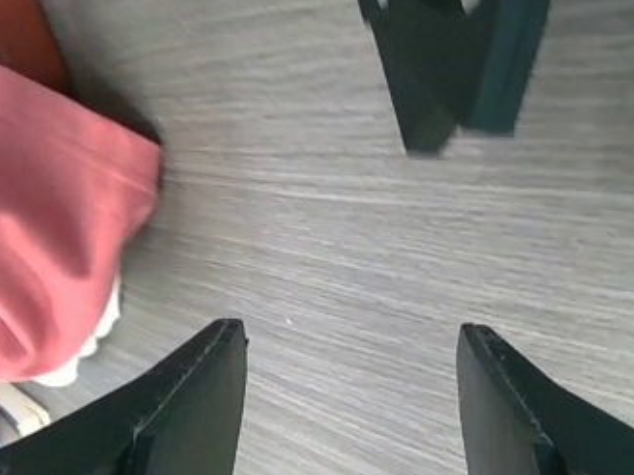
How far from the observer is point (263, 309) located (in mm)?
307

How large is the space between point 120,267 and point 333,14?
0.718 feet

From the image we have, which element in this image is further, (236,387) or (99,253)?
(99,253)

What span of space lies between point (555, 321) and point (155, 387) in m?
0.128

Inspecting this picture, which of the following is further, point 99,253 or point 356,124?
point 99,253

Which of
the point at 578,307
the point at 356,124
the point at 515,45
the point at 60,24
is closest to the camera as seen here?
the point at 515,45

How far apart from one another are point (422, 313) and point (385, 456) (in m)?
0.070

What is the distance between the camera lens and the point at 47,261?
0.316 meters

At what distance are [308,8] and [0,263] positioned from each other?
17.3 centimetres

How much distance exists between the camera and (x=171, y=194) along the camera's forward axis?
0.332 meters

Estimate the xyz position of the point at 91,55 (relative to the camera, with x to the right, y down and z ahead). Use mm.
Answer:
(-100, -82, 344)

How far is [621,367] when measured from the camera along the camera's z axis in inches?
7.41

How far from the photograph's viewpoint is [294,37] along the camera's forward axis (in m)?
0.240

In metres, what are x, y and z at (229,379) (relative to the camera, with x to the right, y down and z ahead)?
(-0.015, 0.024, 0.129)

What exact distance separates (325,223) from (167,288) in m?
0.134

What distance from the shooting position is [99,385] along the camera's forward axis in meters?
0.482

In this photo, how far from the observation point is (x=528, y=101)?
0.183 metres

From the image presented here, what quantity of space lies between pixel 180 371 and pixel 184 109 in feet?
0.676

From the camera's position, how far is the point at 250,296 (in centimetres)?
31.1

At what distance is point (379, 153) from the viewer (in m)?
0.228

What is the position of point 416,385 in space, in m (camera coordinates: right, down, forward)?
(0.033, 0.049, 0.251)

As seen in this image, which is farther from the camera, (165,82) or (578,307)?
(165,82)

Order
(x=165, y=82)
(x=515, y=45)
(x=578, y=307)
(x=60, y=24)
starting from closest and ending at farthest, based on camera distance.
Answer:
1. (x=515, y=45)
2. (x=578, y=307)
3. (x=165, y=82)
4. (x=60, y=24)
